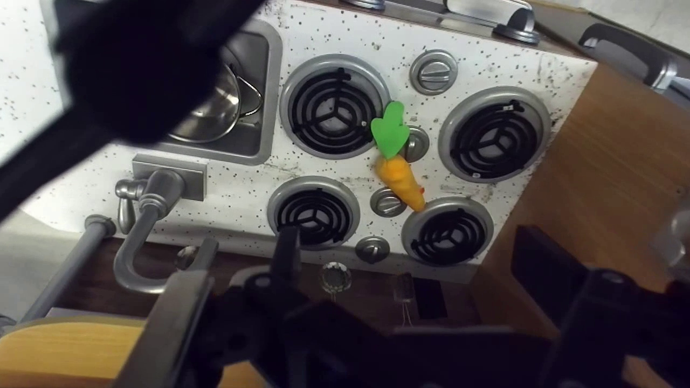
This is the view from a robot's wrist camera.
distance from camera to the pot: 491 mm
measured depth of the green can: no green can in view
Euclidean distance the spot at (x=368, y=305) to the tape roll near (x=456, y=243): no tape roll in view
